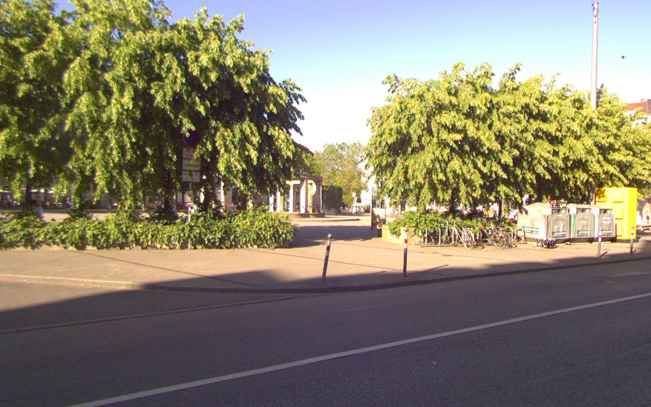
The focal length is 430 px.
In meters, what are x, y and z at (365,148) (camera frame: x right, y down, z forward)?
(1.68, -2.21, 17.64)

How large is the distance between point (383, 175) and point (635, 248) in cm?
965

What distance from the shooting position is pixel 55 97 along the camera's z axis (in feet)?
41.7

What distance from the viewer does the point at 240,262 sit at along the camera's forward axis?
419 inches

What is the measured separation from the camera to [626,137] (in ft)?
62.7

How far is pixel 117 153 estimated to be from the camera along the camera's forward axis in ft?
41.9

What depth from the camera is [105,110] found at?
37.9 ft

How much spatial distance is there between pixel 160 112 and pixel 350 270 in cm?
744

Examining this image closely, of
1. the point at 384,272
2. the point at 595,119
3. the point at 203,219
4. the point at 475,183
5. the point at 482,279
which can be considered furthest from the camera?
the point at 595,119

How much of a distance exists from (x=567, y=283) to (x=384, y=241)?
8.15 m

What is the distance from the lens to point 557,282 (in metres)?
8.39

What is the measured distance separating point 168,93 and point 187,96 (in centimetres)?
53

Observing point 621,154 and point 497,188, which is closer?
point 497,188

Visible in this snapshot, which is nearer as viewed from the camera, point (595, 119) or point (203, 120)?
point (203, 120)

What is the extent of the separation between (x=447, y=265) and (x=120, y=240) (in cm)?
979

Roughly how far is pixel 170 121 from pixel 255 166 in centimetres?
296

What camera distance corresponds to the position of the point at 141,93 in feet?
43.0

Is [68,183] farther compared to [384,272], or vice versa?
[68,183]

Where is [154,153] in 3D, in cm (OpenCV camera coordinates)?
(-506, -144, 1287)

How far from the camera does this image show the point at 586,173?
18552 millimetres

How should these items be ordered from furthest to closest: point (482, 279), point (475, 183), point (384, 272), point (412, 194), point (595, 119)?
point (595, 119)
point (412, 194)
point (475, 183)
point (384, 272)
point (482, 279)

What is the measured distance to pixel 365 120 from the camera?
1850 cm

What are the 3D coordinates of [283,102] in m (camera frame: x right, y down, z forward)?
(-1.47, -3.44, 15.18)
